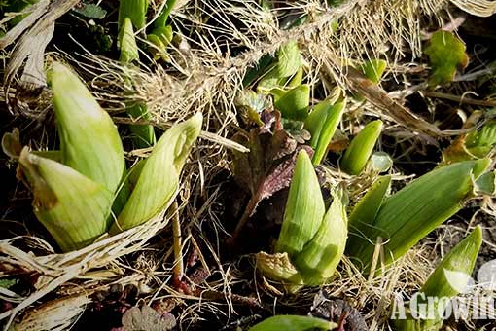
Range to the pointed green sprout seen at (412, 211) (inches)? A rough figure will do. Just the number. 15
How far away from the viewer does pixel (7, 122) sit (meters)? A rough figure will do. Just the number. 0.39
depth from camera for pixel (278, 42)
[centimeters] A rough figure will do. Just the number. 41
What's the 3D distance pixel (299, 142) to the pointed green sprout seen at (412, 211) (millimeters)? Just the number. 53
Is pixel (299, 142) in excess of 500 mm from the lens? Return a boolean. False
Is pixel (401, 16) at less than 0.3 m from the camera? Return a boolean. False
